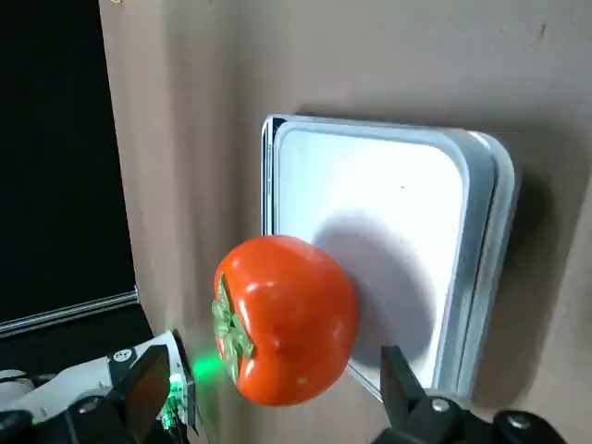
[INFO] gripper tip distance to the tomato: 1.4 cm
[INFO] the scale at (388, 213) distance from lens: 17.2 cm
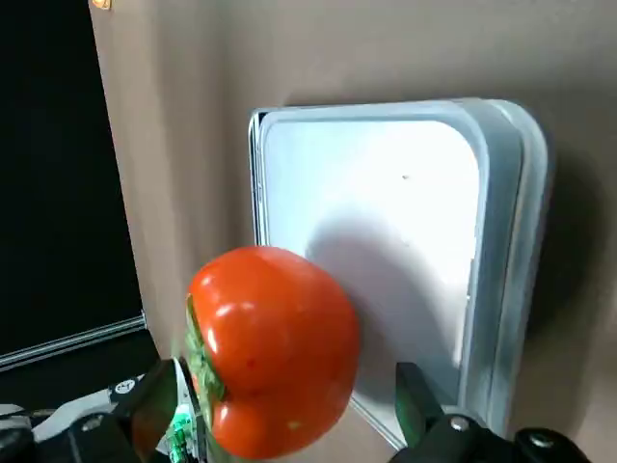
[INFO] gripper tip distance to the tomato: 2.3 cm
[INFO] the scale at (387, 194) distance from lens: 14.2 cm
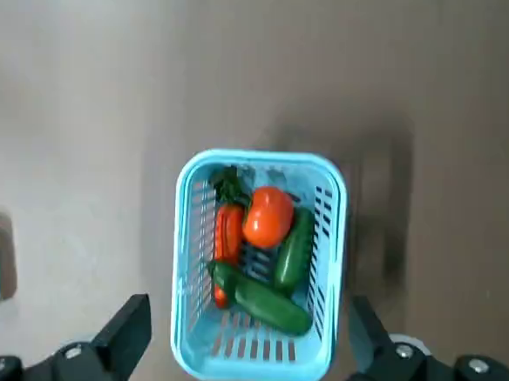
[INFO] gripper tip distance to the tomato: 31.0 cm
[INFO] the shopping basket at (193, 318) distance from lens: 45.0 cm
